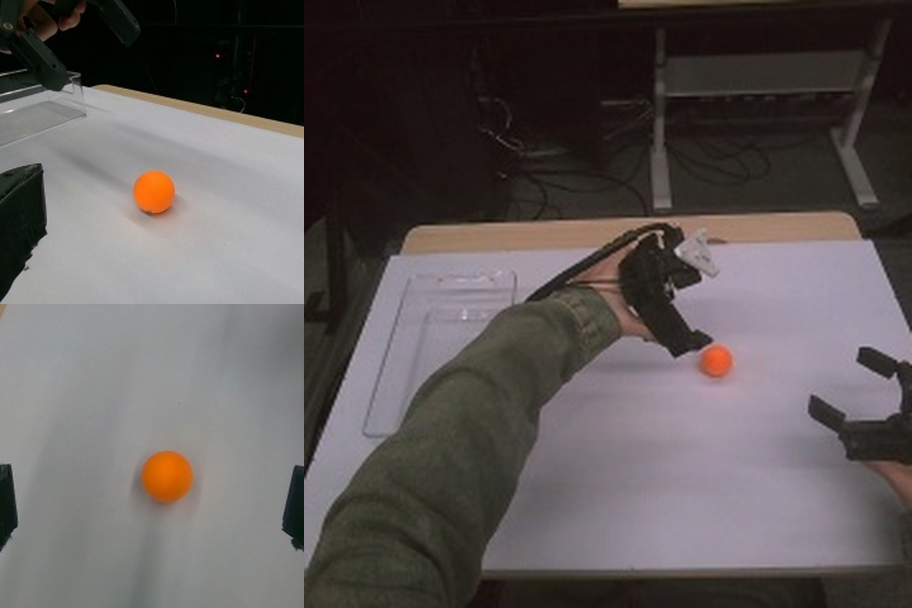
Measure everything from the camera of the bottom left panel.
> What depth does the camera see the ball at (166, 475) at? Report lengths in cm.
20.3
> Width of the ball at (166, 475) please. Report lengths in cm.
4.0
